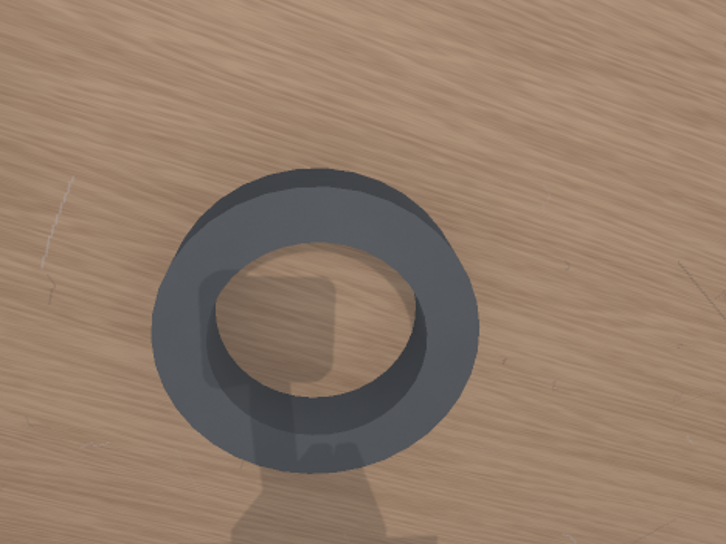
> Estimate the camera's range to the surface at 447,44.
19.8 cm
> How far off is the surface at 292,281 from whoever took this picture?
22.6 cm
> At what distance from the camera does the surface at 695,115 appear?
21.5 cm
> the camera and the surface at 621,179 less than 10 cm apart? (yes/no)
No
> Depth of the surface at 611,112 from the viewer?
21.2 cm
> Let me know the depth of the surface at 276,272.
22.4 cm
